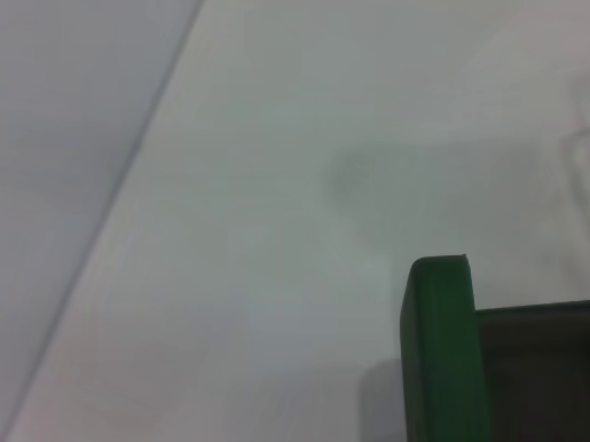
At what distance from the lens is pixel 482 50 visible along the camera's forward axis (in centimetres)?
36.1

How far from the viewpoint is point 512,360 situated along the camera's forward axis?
27.4 cm

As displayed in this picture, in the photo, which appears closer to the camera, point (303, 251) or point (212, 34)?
point (303, 251)

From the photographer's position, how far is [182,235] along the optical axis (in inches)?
14.45

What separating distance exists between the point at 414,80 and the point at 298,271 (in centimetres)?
11.9

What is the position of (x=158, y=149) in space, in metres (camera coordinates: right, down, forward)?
(-0.078, -0.041, 0.397)

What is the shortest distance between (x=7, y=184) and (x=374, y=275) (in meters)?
0.169

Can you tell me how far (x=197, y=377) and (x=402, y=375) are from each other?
0.097 m

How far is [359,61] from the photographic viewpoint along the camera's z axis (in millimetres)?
383

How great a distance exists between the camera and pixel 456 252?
31.5 centimetres

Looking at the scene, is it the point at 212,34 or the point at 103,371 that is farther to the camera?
the point at 212,34

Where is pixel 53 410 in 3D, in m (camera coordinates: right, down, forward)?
(-0.118, 0.092, 0.343)

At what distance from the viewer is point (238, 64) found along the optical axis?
409mm

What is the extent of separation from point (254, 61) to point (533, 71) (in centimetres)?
15.5

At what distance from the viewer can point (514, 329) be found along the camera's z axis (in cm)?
27.6

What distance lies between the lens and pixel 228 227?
1.182 ft
